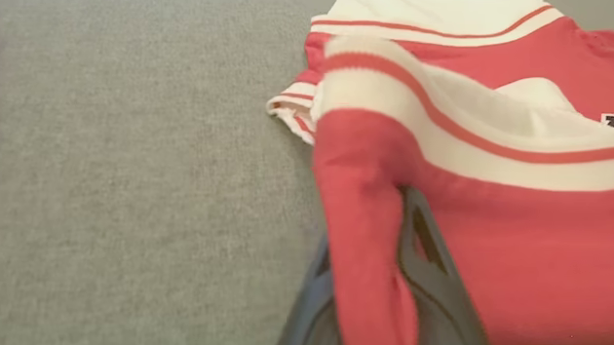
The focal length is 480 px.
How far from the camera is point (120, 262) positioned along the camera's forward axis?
0.16 m

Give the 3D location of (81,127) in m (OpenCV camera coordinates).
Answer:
(-0.091, -0.019, 0.208)

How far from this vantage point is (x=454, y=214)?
12.1 centimetres

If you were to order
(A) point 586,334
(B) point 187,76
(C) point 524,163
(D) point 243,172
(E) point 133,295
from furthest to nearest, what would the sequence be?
(B) point 187,76
(D) point 243,172
(E) point 133,295
(C) point 524,163
(A) point 586,334

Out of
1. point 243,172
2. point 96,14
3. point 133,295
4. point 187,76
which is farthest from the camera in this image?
point 96,14

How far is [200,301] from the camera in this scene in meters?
0.15

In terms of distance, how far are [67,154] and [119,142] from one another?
1.8 centimetres

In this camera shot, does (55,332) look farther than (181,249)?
No

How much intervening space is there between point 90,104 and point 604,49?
0.28 metres

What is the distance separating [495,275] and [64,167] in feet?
0.52

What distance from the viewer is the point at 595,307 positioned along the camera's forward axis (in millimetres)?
109

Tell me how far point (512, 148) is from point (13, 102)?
20.3cm

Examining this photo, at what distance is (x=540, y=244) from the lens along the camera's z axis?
0.398ft

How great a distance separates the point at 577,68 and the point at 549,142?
15.3cm

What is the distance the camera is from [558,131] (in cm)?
14.0

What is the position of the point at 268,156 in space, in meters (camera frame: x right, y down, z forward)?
(-0.015, -0.006, 0.198)

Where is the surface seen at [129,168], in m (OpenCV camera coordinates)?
(-0.066, -0.002, 0.192)

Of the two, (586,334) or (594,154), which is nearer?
(586,334)

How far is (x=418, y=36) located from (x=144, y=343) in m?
0.20

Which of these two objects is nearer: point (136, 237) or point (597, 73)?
point (136, 237)

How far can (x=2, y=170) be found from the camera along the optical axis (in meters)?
0.19

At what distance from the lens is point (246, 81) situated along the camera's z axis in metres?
0.24

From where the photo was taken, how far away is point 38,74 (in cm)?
23.4
